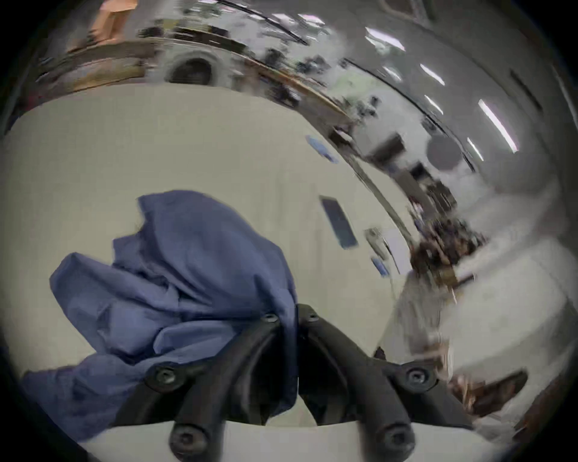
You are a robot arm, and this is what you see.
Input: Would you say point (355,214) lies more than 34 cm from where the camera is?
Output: Yes
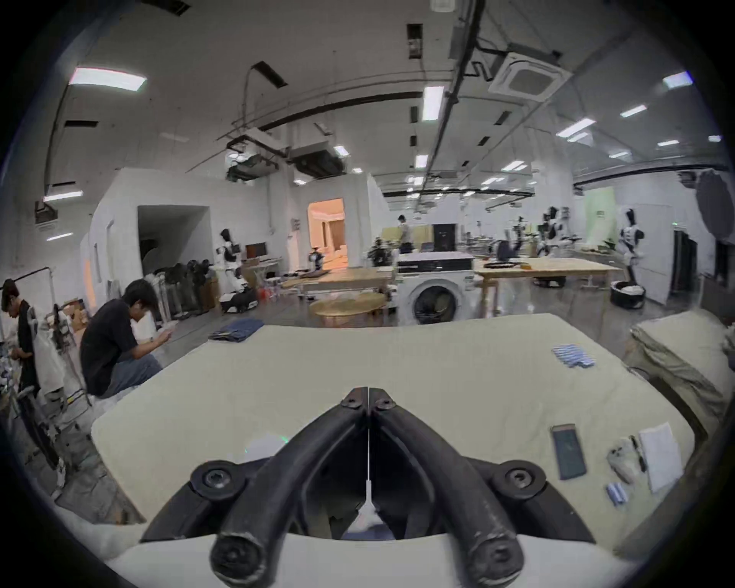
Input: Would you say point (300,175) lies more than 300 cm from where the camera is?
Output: Yes
